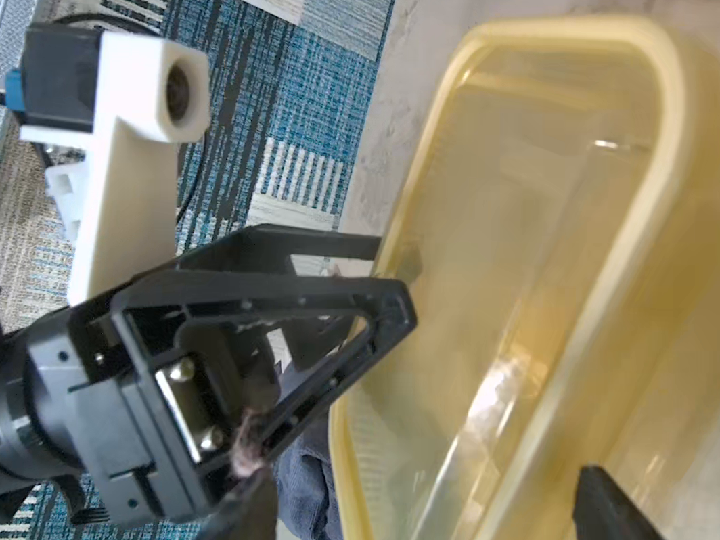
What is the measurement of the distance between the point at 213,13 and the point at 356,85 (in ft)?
0.630

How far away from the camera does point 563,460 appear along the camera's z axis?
3.82 inches

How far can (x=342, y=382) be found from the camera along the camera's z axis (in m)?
0.159

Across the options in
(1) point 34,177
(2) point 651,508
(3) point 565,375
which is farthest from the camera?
(1) point 34,177

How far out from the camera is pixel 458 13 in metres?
0.350

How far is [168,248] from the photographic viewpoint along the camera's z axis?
0.195 metres

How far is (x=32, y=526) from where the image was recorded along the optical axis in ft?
2.061

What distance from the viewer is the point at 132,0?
55.2 cm

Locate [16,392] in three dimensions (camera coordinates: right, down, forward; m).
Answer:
(-0.115, 0.038, 0.178)

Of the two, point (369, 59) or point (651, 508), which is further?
point (369, 59)

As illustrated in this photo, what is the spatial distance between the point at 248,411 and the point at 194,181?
1.628ft

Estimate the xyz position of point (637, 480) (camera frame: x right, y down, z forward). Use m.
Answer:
(0.088, 0.062, 0.138)

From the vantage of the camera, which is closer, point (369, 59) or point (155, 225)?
point (155, 225)

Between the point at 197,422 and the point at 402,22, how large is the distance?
47.2 cm

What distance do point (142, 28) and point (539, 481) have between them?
62.4 cm

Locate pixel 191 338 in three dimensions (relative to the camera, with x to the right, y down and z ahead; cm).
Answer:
(-5.0, 1.9, 15.2)

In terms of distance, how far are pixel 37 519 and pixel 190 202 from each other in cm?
39.2

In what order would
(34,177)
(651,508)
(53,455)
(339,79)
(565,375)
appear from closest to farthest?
(565,375) < (651,508) < (53,455) < (34,177) < (339,79)

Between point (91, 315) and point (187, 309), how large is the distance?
0.031 metres

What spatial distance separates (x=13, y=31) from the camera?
0.499 m

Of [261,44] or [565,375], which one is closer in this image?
[565,375]

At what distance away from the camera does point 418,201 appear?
17.7 centimetres

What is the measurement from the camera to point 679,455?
12.7cm
